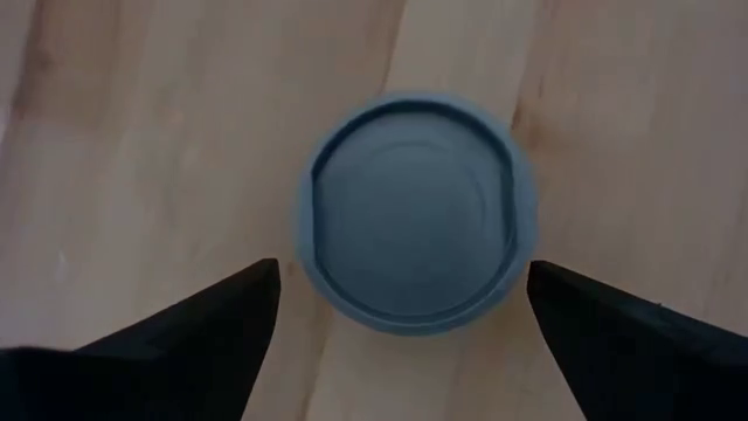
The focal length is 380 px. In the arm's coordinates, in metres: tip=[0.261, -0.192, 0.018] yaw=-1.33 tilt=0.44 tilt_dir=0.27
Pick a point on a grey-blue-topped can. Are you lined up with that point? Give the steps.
Grey-blue-topped can: pixel (408, 211)
Where the gripper would land: (411, 280)
Offset right in the picture ≈ -0.001 m
Offset up in the picture ≈ 0.020 m
Picture right, in the arm's axes = (cos(yaw), sin(yaw)) = (cos(-1.33), sin(-1.33)) = (0.238, -0.971)
Picture up, in the arm's axes = (-sin(yaw), cos(yaw)) = (0.971, 0.238)
Move = offset right × picture right + offset up × picture up = -0.001 × (0.238, -0.971) + 0.020 × (0.971, 0.238) = (0.019, 0.006) m
New position = tip + move = (0.261, -0.192) + (0.019, 0.006) = (0.280, -0.186) m
Length of the move = √(0.019² + 0.006²) = 0.01992 m
Lined up (within 0.02 m)? 0.01992 < 0.02, so yes
